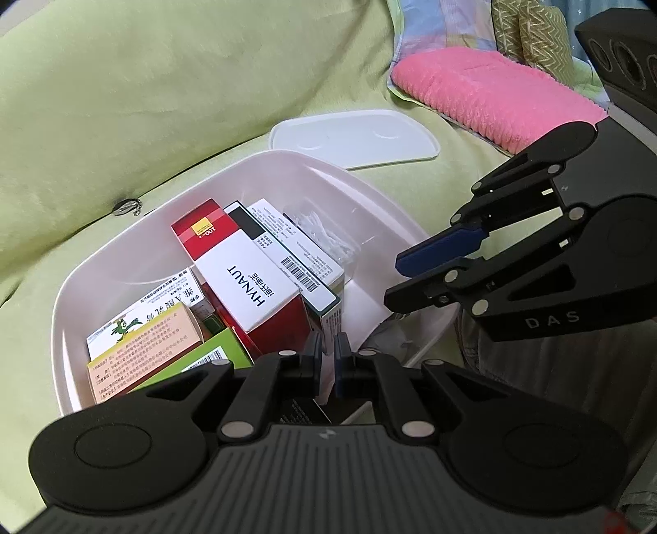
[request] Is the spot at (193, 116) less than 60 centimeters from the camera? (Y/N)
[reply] Y
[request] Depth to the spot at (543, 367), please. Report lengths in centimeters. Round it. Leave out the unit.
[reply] 20
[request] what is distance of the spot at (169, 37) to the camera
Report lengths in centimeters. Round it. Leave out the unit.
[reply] 34
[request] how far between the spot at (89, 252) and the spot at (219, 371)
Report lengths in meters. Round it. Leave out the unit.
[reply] 0.51
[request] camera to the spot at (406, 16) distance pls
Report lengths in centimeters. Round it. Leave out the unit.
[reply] 50
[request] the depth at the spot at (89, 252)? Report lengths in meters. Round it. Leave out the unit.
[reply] 0.42
